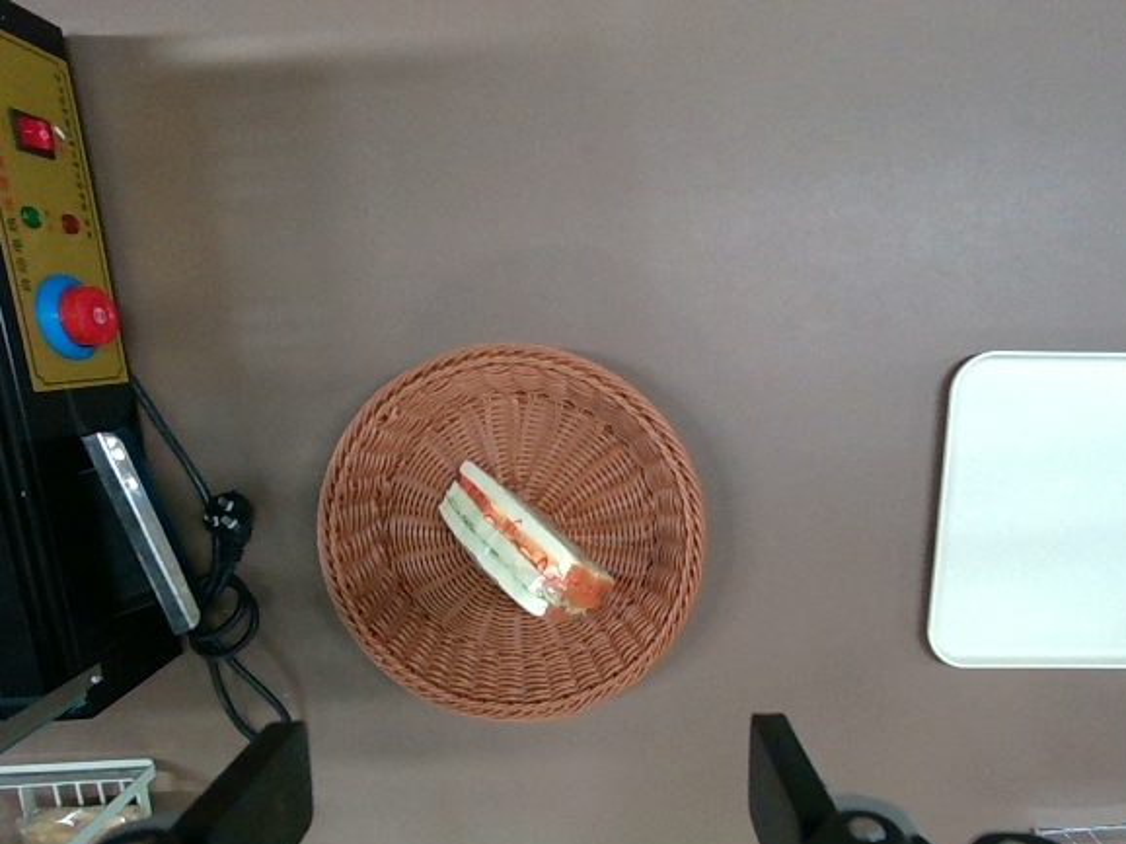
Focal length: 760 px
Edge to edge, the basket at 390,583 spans 0.294 m.
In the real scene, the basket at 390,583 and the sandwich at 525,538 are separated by 0.154 m, point to point.
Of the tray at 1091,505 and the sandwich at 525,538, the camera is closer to the sandwich.
